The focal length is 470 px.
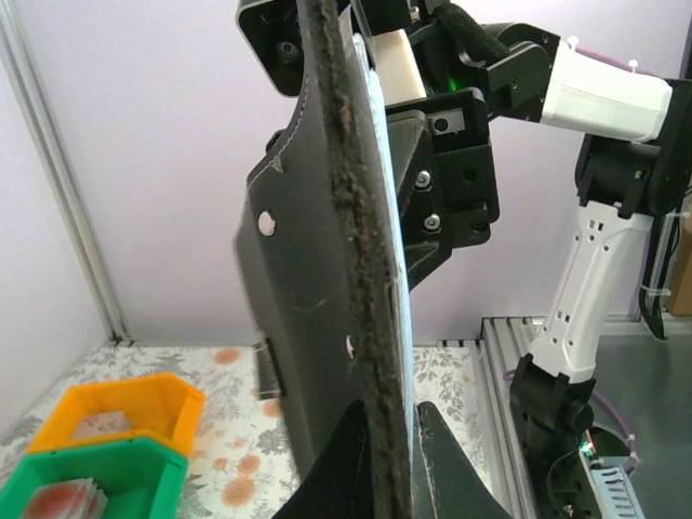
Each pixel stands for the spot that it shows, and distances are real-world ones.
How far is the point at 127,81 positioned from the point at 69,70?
90mm

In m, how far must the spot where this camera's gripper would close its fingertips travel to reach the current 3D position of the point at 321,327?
0.026

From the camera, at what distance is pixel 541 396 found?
0.511 meters

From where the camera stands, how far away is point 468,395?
0.705 metres

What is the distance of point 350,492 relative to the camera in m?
0.059

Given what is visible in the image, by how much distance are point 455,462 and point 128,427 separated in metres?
0.735

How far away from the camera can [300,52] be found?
178 mm

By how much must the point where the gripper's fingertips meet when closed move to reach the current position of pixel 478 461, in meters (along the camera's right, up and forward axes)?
(0.164, -0.230, 0.503)

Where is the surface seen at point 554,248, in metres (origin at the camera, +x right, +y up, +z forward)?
(0.364, 0.020, 0.789)

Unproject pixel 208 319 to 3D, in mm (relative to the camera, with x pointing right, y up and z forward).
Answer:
(-269, -118, 947)

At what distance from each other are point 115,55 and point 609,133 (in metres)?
0.713

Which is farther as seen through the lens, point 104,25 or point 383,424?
point 104,25

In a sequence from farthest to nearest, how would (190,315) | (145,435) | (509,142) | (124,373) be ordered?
(190,315) > (124,373) > (509,142) > (145,435)

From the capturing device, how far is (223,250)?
0.877 m

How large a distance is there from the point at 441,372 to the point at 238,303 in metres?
0.413

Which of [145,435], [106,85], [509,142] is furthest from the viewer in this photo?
[106,85]

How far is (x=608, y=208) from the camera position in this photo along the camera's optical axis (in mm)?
441

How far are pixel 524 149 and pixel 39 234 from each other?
798 millimetres

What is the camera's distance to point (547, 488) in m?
0.534

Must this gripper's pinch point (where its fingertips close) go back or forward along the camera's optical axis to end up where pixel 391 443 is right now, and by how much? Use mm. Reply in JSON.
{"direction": "back", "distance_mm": 26}

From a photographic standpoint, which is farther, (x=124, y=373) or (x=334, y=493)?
(x=124, y=373)

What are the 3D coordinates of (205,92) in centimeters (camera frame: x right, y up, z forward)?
(-21.8, 26.2, 75.1)

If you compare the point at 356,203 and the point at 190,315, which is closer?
the point at 356,203

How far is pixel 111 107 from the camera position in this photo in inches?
30.74

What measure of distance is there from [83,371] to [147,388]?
9.21 inches

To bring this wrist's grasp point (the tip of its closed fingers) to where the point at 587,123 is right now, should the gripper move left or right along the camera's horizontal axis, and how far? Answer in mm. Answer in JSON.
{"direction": "right", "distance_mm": 181}

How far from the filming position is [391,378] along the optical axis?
0.070 meters
